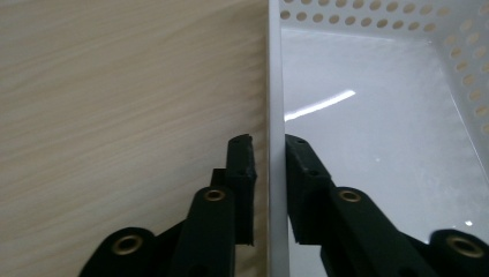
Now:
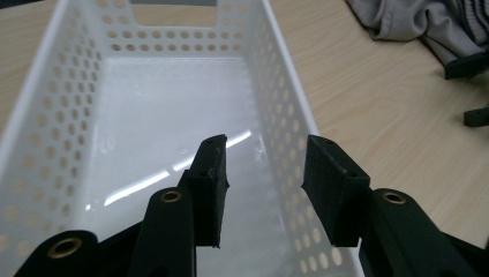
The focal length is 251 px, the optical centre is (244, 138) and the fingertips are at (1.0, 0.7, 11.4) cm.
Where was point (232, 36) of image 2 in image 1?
[434, 11]
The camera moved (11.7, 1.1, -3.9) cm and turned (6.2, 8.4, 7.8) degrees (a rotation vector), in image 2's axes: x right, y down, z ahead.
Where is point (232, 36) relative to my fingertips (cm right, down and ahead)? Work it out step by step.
Match in image 1: (434, 11)
Lens distortion: small
Without the rotation = (434, 11) rotated by (-6.2, -8.4, -7.8) degrees = (360, 34)
Parallax in x = 360 - 232 = 128 px
Pixels from centre = 360 - 244 = 116 px
Depth = (focal length * move right - pixels from centre * move ahead) / parallax = (251 * 11.7 - 116 * (-3.9)) / 128 = (2936.7 - (-452.4)) / 128 = 3389.1 / 128 = 26.5 cm
Right of the camera = (x - centre x) * depth / focal length = (232 - 244) * 26.5 / 251 = -1.3 cm
Down from the camera = (y - centre y) * depth / focal length = (36 - 138) * 26.5 / 251 = -10.8 cm
Offset = (right, down, depth) - fingertips = (-1.3, -10.8, 26.5) - (1.0, 0.7, 11.4) = (-2.3, -11.5, 15.1) cm
Is that point where the fingertips would close? no
